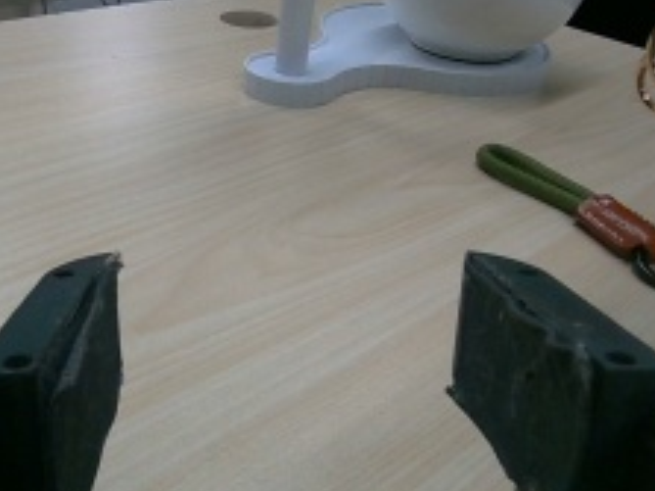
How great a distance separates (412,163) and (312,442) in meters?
0.193

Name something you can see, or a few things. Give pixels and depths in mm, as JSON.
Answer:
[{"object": "brown charm", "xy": [632, 224], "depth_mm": 293}]

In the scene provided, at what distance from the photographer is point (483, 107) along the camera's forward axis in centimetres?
41.9

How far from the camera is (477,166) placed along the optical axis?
1.136ft

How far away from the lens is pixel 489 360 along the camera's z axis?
0.097 metres

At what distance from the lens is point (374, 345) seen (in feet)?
0.735

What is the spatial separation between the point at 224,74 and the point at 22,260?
22.2cm

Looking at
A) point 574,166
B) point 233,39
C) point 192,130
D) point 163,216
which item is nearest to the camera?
point 163,216

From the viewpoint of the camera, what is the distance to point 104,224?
0.844 ft

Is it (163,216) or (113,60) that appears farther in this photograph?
(113,60)

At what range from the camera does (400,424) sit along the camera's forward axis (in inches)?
7.77

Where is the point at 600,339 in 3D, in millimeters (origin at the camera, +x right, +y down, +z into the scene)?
(32, 11, 80)

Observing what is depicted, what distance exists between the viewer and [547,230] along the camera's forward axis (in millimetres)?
306

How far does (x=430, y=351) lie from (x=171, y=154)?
0.167 metres

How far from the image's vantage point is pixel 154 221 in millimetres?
264

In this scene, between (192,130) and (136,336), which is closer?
(136,336)

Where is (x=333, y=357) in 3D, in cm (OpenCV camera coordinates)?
(0.1, 3.8, 21.6)
